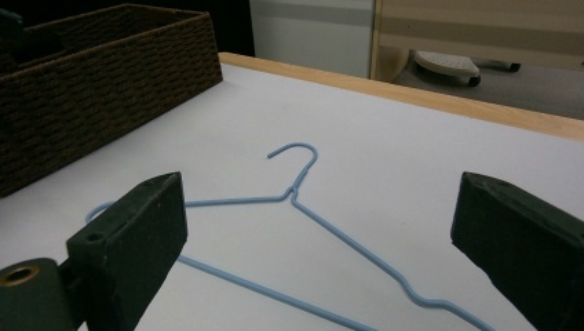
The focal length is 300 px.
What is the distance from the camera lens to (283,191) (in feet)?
1.072

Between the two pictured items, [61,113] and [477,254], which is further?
[61,113]

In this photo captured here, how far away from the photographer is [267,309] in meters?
0.227

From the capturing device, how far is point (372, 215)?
0.289 m

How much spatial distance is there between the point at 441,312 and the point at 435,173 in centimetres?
15.7

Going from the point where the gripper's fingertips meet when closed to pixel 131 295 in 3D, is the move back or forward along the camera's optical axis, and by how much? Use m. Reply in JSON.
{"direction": "back", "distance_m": 0.047}

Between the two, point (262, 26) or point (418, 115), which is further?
point (262, 26)

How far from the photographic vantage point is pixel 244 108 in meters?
0.480

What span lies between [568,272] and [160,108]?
504 millimetres

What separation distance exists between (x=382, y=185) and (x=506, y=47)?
3.988ft

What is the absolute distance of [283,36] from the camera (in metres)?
1.652

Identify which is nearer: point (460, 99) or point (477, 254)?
point (477, 254)

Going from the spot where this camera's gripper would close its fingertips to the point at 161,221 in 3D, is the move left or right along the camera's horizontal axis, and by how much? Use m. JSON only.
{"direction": "left", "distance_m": 0.042}

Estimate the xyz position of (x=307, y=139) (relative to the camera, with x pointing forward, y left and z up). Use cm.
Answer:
(39.6, -2.2, 3.3)

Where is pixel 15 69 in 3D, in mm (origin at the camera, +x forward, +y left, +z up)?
(518, 480, 166)

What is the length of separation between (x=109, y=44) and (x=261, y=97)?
22.4cm

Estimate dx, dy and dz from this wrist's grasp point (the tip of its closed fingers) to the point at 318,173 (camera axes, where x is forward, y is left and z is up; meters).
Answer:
(0.232, -0.023, -0.002)

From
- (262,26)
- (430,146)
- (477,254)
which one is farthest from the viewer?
(262,26)

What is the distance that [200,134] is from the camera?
1.411 ft

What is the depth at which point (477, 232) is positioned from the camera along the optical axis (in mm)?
84

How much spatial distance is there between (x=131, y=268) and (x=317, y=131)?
35.8cm

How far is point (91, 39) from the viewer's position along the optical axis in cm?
58.9

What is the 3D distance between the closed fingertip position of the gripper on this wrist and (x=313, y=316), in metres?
0.152

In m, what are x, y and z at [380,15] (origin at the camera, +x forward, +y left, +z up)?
(1.374, -0.412, 0.688)

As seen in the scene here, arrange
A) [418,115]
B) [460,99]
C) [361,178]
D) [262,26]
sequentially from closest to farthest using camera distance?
[361,178] < [418,115] < [460,99] < [262,26]

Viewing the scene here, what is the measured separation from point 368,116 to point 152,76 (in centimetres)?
32.7

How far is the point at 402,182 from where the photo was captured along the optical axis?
320mm
